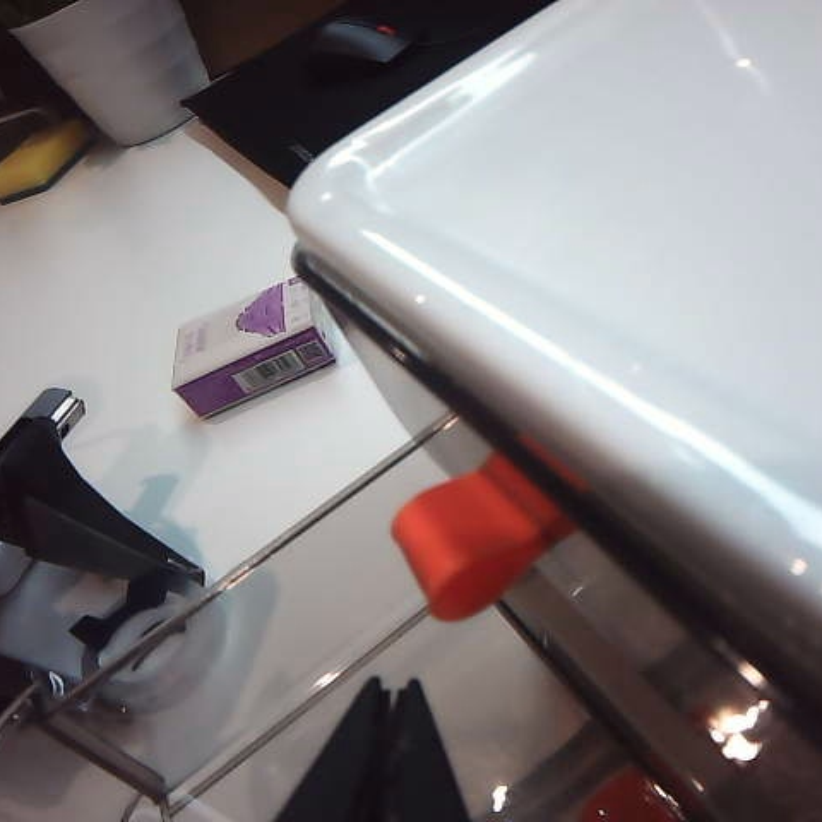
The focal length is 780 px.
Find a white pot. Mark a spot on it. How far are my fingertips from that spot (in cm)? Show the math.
Where the fingertips would meet: pixel (396, 711), depth ≈ 9.6 cm
White pot: pixel (119, 59), depth ≈ 74.0 cm
Forward = object depth − fingertip depth = 74.0 − 9.6 = 64.4 cm
Right of the fingertips ≈ -32.2 cm
Down from the fingertips ≈ -36.7 cm
Distance = √(forward² + right² + down²) = √(64.4² + (-32.2)² + (-36.7)²) = 80.8 cm
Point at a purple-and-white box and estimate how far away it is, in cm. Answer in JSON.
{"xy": [256, 351], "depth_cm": 36.7}
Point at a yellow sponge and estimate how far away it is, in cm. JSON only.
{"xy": [23, 158], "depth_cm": 82.3}
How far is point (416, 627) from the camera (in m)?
0.257
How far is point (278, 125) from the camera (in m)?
0.599
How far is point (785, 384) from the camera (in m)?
0.066
